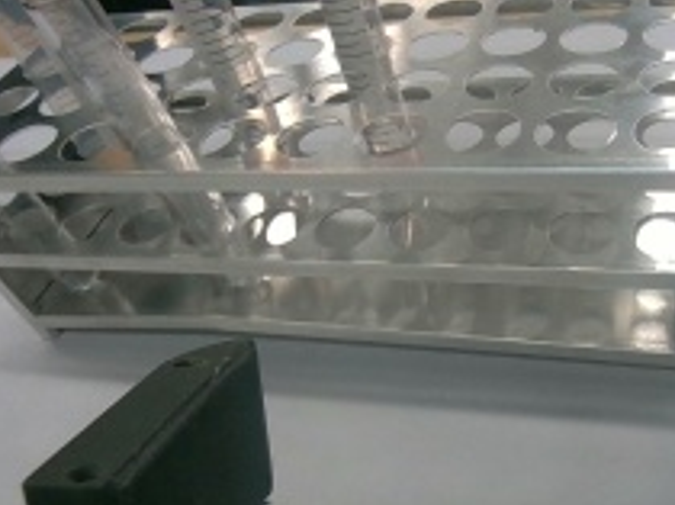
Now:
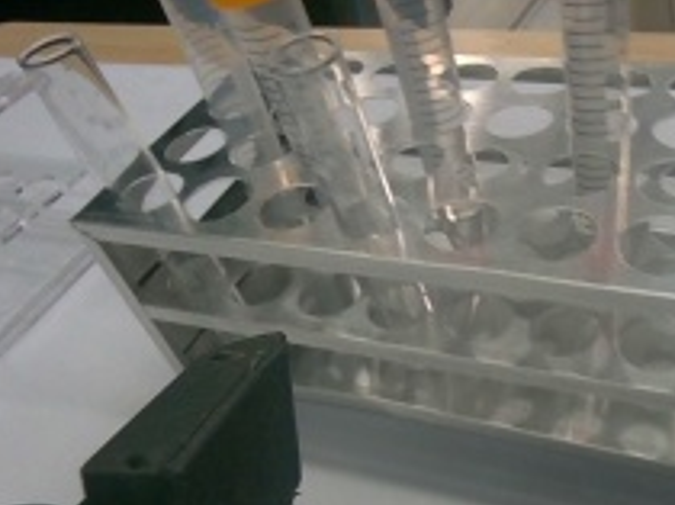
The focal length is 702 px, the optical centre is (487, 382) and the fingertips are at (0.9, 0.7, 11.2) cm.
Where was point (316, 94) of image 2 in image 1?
[98, 39]
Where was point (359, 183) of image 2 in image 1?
[150, 115]
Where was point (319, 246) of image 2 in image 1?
[126, 169]
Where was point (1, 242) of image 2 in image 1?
out of view
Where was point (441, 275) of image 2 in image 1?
[246, 180]
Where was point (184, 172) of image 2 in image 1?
out of view
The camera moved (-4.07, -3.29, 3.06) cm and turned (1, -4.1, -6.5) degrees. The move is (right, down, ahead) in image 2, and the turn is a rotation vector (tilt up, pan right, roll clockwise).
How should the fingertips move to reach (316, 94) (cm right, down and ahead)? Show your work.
In image 1: (98, 39)
Lens distortion: small
Without the rotation = (98, 39) rotated by (-1, 4.1, 6.5) degrees = (202, 28)
Parallax in x = 202 - 316 = -114 px
Pixels from centre = 202 - 487 = -285 px
Depth = (focal length · move right - pixels from centre · move ahead) / parallax = (702 · (-4.07) - (-285) · 3.06) / (-114) = (-2857.14 - (-872.1)) / (-114) = -1985.04 / (-114) = 17.4 cm
Right of the camera = (x - centre x) · depth / focal length = (316 - 487) · 17.4 / 702 = -4.2 cm
Down from the camera = (y - centre y) · depth / focal length = (94 - 382) · 17.4 / 702 = -7.1 cm
Offset = (right, down, depth) - fingertips = (-4.2, -7.1, 17.4) - (0.9, 0.7, 11.2) = (-5.1, -7.8, 6.2) cm
If I closed now, would that point be between the fingertips? no
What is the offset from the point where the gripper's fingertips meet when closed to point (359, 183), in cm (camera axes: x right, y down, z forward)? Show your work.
In image 1: (150, 115)
Lens distortion: small
Without the rotation = (150, 115) rotated by (-1, 4.1, 6.5) degrees = (242, 104)
Parallax in x = 242 - 359 = -117 px
Pixels from centre = 242 - 487 = -245 px
Depth = (focal length · move right - pixels from centre · move ahead) / parallax = (702 · (-4.07) - (-245) · 3.06) / (-117) = (-2857.14 - (-749.7)) / (-117) = -2107.44 / (-117) = 18.0 cm
Right of the camera = (x - centre x) · depth / focal length = (359 - 487) · 18.0 / 702 = -3.3 cm
Down from the camera = (y - centre y) · depth / focal length = (183 - 382) · 18.0 / 702 = -5.1 cm
Offset = (right, down, depth) - fingertips = (-3.3, -5.1, 18.0) - (0.9, 0.7, 11.2) = (-4.2, -5.8, 6.8) cm
If I closed now, would that point be between the fingertips? no
